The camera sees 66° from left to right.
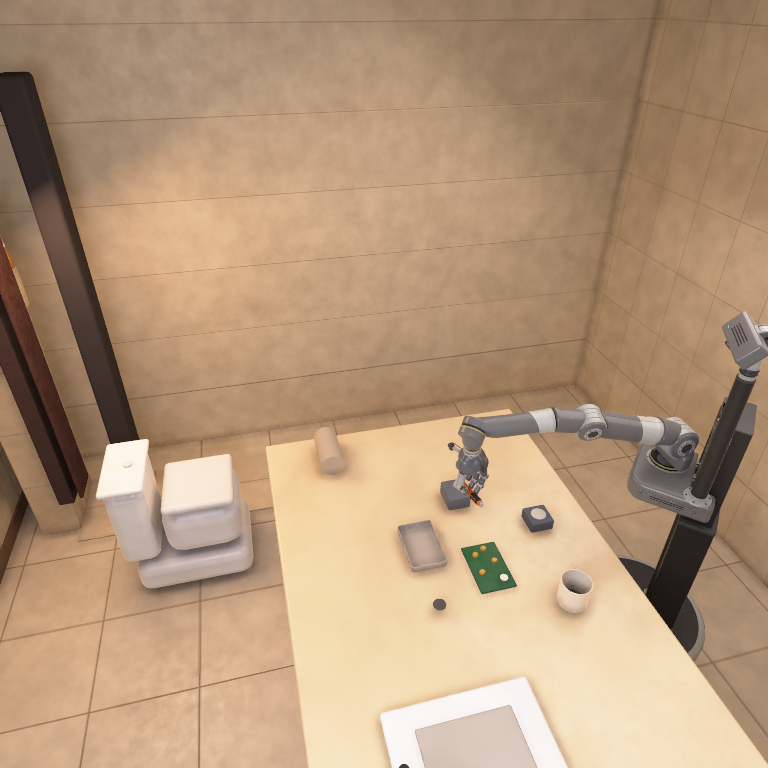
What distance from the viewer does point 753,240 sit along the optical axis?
280.1 centimetres

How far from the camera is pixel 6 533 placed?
3.18 m

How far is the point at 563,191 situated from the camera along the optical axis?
3.64 meters

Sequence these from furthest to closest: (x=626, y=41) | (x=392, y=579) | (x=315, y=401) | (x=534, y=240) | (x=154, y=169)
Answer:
1. (x=315, y=401)
2. (x=534, y=240)
3. (x=626, y=41)
4. (x=154, y=169)
5. (x=392, y=579)

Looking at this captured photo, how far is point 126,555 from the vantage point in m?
2.85

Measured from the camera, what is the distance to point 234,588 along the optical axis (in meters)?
2.99

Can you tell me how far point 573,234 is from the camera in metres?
3.83

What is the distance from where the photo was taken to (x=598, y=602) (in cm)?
194.4

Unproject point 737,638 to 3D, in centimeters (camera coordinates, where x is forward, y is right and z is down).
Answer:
(276.7, 165.9, 119.5)

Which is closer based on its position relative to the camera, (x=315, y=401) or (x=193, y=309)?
(x=193, y=309)

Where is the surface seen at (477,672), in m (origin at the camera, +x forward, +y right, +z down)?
(1.743, 0.277, 0.853)

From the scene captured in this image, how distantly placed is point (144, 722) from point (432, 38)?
3.44 m

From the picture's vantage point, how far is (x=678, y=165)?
320.4 cm

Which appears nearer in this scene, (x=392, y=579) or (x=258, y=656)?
(x=392, y=579)

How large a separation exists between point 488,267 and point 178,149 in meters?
1.95

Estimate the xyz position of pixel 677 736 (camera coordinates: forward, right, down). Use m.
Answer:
(1.595, 0.794, 0.954)

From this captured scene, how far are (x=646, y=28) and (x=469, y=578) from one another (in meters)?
3.11

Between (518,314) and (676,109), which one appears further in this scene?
(518,314)

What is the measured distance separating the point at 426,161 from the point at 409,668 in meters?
2.64

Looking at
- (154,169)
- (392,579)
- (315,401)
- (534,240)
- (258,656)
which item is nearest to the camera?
(392,579)

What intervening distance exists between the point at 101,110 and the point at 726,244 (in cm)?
313.3

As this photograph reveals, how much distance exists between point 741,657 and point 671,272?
200.3cm

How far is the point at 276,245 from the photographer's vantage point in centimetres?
338.3
